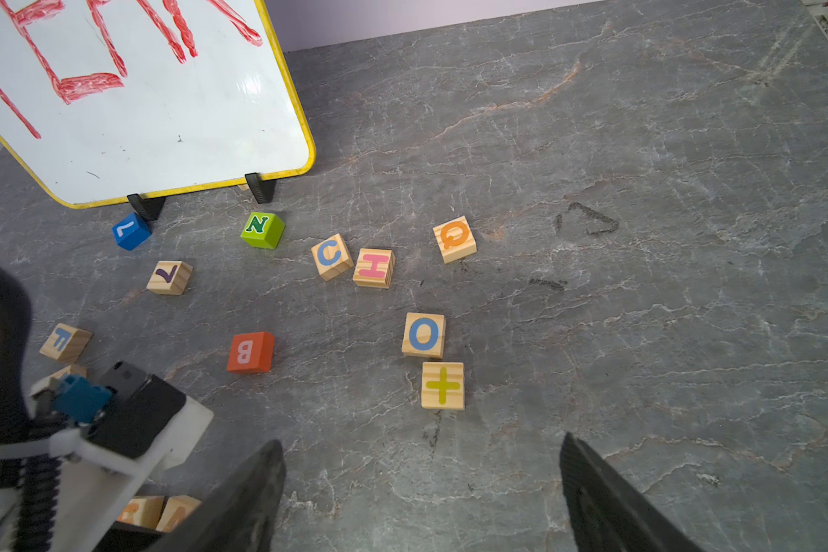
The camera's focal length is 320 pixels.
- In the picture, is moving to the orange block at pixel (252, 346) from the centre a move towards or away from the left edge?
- towards
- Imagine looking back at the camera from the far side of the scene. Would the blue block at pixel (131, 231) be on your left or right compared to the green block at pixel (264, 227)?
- right
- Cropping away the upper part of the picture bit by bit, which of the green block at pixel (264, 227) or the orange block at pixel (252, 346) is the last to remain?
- the orange block
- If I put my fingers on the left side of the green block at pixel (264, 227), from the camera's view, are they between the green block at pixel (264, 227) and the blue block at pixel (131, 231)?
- yes
